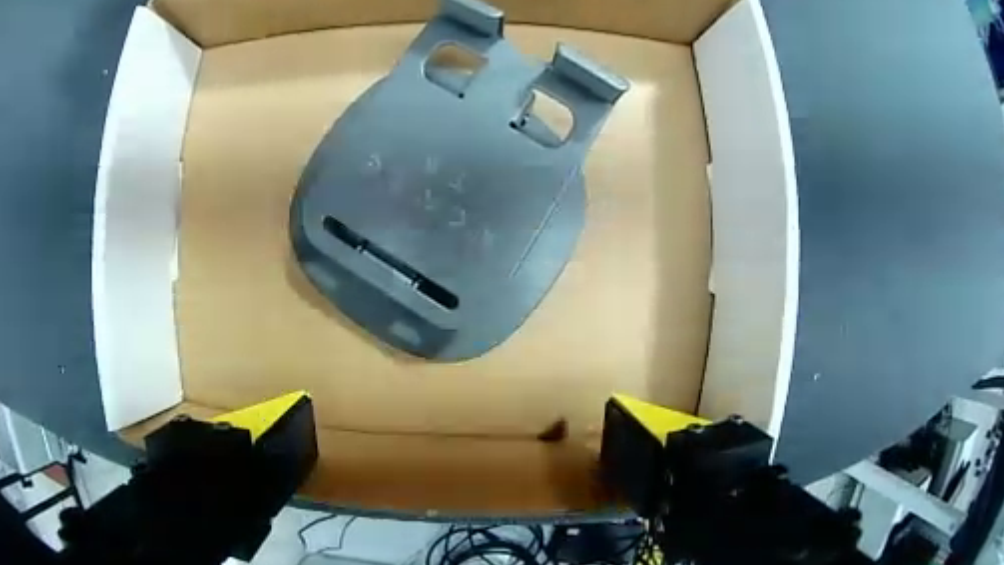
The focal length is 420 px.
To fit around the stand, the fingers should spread 3 in.
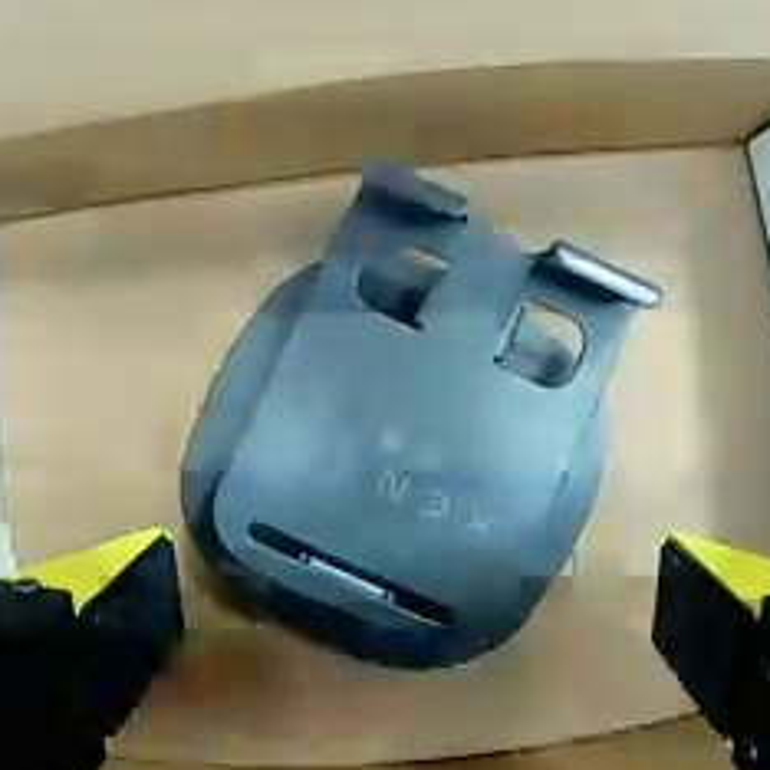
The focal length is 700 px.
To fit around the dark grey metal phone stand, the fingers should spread 3 in.
